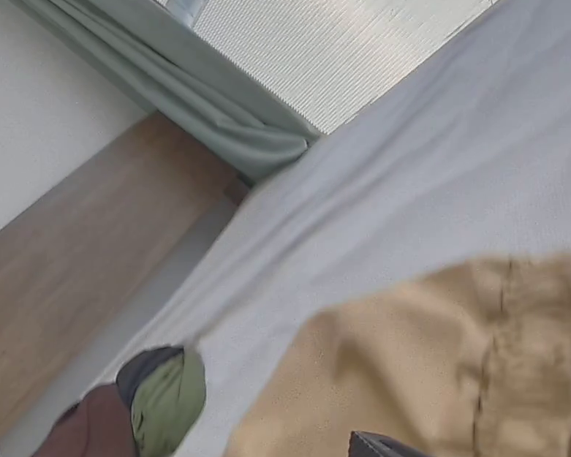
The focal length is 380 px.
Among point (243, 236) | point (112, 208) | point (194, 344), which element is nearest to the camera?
point (194, 344)

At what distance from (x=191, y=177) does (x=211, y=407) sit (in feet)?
3.31

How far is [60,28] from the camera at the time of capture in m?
1.14

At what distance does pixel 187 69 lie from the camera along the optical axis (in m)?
1.15

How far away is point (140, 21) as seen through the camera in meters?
1.09

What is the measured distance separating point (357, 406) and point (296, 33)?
1123 mm

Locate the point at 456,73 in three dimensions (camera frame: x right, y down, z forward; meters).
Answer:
(0.296, -0.254, 0.617)

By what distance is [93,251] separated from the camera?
0.97m

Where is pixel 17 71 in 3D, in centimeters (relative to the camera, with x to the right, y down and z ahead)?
(-92.8, -59.8, 108.1)

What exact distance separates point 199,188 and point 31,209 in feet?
1.85

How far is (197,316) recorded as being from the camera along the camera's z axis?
2.136 feet

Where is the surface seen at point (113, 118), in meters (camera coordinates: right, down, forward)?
(-0.598, -0.409, 1.237)

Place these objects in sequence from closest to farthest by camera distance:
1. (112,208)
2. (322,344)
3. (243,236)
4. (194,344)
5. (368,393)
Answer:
(368,393) < (322,344) < (194,344) < (243,236) < (112,208)

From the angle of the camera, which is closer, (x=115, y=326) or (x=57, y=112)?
(x=115, y=326)

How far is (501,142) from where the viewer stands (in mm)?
346

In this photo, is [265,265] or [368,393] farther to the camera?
[265,265]

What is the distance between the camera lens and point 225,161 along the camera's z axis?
139.5 cm

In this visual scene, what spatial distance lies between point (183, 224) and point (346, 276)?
2.893ft

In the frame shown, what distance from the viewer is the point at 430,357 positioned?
158mm

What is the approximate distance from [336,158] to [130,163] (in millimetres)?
701

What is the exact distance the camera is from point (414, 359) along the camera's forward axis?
0.16m

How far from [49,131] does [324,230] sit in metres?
1.04

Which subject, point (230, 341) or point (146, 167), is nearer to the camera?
point (230, 341)
